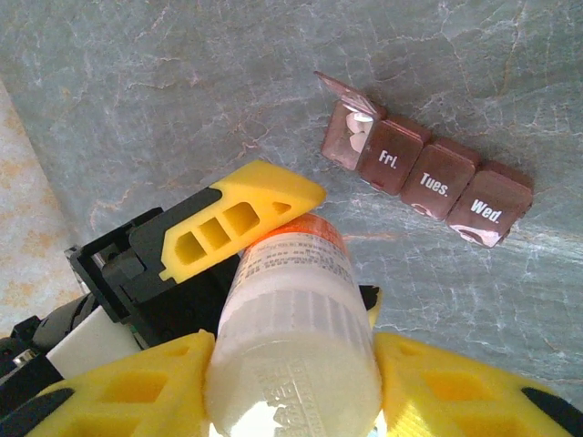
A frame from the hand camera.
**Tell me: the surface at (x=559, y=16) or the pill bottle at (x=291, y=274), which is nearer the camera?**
The pill bottle at (x=291, y=274).

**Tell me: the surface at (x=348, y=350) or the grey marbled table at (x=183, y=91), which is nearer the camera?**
The surface at (x=348, y=350).

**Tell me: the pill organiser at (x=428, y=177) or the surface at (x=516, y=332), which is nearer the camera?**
The pill organiser at (x=428, y=177).

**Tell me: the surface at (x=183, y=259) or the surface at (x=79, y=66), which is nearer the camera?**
The surface at (x=183, y=259).

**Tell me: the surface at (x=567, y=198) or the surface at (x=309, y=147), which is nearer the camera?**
The surface at (x=567, y=198).

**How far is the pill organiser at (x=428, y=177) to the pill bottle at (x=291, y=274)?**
~12.6 centimetres.

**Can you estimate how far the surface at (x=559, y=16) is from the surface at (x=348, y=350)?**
~16.9 centimetres.

